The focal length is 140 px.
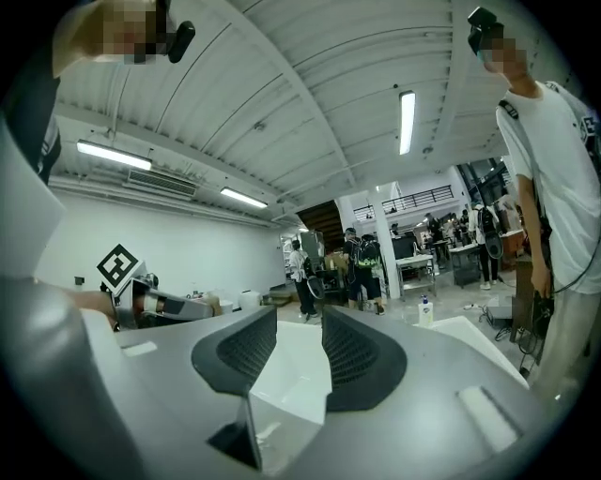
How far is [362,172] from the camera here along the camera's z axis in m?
2.965

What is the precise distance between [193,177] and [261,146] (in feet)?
4.838

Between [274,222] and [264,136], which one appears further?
[274,222]

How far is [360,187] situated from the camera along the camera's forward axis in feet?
10.444

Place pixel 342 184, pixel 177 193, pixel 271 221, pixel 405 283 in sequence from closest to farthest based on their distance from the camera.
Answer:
pixel 177 193
pixel 405 283
pixel 342 184
pixel 271 221

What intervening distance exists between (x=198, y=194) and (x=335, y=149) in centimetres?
301.0

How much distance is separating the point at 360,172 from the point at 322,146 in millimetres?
1307

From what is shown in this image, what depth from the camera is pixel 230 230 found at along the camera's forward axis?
3.875 metres

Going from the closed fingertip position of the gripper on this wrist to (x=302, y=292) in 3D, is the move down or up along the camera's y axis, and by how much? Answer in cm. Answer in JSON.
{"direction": "down", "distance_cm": 102.8}

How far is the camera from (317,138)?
1911 millimetres

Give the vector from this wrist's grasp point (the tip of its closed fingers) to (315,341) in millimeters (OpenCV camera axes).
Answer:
(125, 686, 765)

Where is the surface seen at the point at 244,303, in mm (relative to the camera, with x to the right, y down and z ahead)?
(-1386, 1694, 3343)

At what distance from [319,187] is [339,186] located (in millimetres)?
515

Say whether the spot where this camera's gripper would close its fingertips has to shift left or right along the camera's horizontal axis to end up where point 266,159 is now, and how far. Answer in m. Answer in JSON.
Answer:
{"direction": "left", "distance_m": 0.550}

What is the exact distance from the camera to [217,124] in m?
1.372

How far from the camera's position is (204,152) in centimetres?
175.8

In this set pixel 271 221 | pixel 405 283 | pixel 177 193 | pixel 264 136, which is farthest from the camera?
pixel 271 221

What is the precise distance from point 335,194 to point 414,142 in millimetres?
2115

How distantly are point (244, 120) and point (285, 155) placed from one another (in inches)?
35.76

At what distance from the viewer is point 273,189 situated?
125.17 inches

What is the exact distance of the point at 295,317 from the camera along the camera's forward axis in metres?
2.687

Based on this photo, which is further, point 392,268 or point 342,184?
point 342,184

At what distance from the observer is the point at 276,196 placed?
10.578ft

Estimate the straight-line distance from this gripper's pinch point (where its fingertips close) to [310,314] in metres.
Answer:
2.972

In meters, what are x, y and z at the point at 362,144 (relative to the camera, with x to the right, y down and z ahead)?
(1.105, -1.619, 2.092)

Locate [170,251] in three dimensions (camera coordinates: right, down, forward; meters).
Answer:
(-2.719, 0.299, 2.410)
